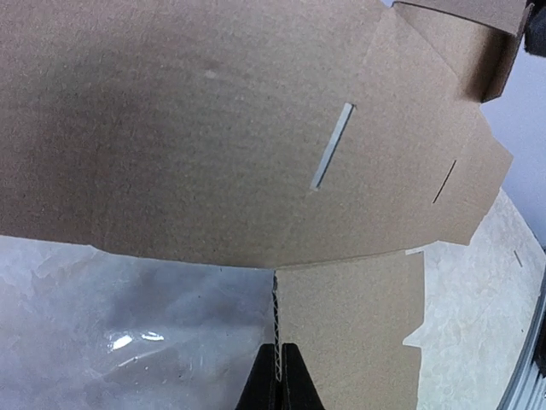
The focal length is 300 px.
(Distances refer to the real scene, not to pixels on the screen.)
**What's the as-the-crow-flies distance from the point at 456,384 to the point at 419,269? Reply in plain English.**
approx 5.3 in

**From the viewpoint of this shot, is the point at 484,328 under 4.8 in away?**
no

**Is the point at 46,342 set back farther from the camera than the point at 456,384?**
no

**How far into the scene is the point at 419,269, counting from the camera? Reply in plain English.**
About 11.4 in from the camera.

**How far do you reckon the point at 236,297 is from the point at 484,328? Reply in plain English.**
Just about 11.6 in.

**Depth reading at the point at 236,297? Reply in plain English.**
8.9 in, roughly.

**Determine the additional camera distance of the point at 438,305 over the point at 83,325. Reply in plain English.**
Around 3.9 in, I think.

